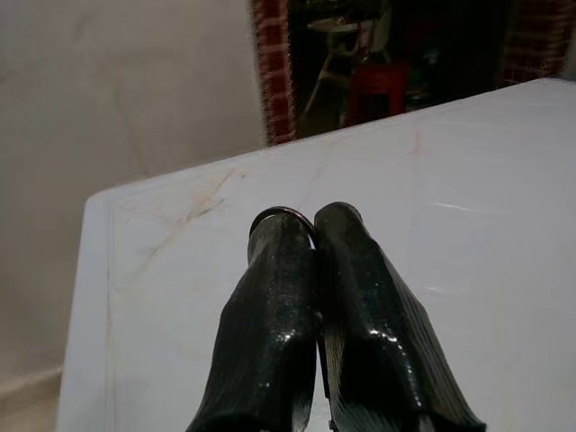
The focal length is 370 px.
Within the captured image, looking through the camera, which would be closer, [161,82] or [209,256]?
[209,256]

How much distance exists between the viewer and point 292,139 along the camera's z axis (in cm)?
84.8

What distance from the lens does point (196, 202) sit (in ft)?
1.267

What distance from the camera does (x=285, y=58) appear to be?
76.6 cm

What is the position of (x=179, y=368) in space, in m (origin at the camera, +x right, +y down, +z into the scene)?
(-0.066, 0.098, 0.219)

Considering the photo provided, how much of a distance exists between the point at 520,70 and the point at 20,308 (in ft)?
4.939

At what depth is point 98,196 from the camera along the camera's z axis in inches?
16.58

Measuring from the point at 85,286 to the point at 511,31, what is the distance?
1302 millimetres

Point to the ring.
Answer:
(264,215)

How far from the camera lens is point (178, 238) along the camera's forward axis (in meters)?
0.334

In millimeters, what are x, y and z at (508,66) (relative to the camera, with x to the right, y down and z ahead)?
(696, -446, 1107)

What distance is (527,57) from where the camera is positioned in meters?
1.045

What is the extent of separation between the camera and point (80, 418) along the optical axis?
199 mm

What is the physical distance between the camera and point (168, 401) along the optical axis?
0.202 meters

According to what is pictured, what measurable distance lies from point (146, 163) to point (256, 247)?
814 millimetres

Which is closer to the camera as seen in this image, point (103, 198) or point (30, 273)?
point (103, 198)

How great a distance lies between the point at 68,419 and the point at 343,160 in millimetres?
351

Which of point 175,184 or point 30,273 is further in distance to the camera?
point 30,273
